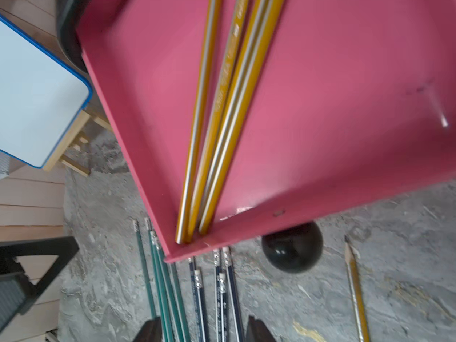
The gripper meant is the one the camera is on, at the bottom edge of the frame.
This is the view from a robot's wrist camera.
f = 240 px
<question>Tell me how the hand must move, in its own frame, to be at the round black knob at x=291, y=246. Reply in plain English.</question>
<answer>4.2 centimeters right, 1.1 centimeters up and 3.6 centimeters forward to reach the round black knob at x=291, y=246.</answer>
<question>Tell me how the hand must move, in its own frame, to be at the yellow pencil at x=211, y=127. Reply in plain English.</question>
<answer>0.2 centimeters right, 5.4 centimeters up and 9.3 centimeters forward to reach the yellow pencil at x=211, y=127.</answer>
